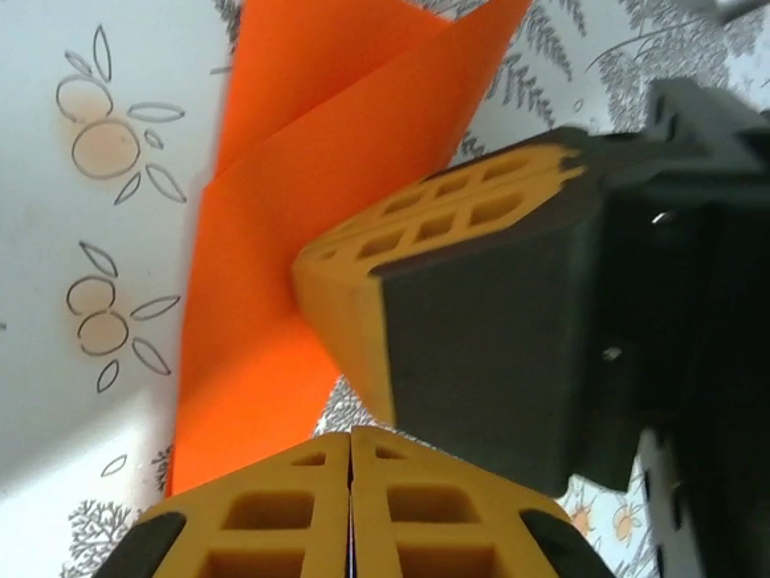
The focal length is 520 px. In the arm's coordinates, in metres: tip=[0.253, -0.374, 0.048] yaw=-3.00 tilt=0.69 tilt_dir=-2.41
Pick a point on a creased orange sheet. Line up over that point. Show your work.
Creased orange sheet: pixel (355, 93)
Spot straight below the gripper: (260, 395)
Gap right in the picture: about 0.022 m
Gap up in the picture: about 0.072 m
Picture right, in the arm's axes = (cos(yaw), sin(yaw)) = (cos(-3.00), sin(-3.00)) = (-0.990, -0.141)
Picture up, in the arm's axes = (-sin(yaw), cos(yaw)) = (0.141, -0.990)
Move = gap right * picture right + gap up * picture up = 0.022 * (-0.990, -0.141) + 0.072 * (0.141, -0.990) = (-0.012, -0.074) m
New position = tip + move = (0.253, -0.374) + (-0.012, -0.074) = (0.241, -0.448) m
Distance to move = sqrt((-0.012)^2 + (-0.074)^2) = 0.075 m
Lined up before moving (within 0.02 m)? 0.075 >= 0.02, so no
